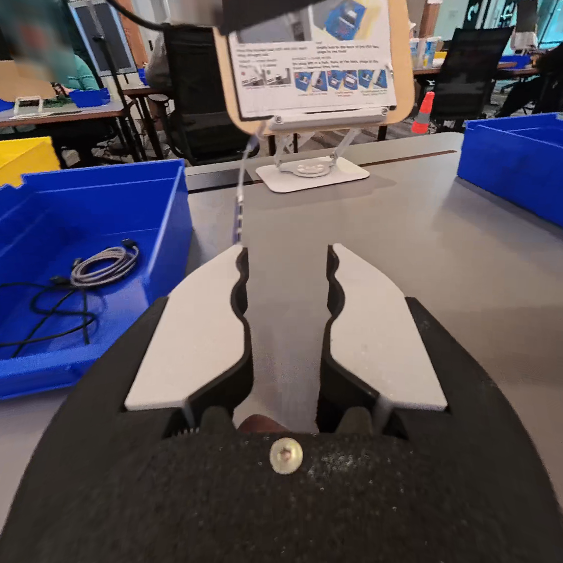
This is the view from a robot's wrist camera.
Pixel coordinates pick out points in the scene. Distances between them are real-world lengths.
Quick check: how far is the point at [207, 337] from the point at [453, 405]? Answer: 6.3 centimeters
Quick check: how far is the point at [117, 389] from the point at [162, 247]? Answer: 18.4 centimeters
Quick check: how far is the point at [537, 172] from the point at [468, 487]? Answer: 53.8 centimeters
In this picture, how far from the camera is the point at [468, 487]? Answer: 4.6 centimeters
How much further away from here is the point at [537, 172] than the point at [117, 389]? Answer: 32.7 centimeters
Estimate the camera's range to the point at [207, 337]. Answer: 7.9 centimeters
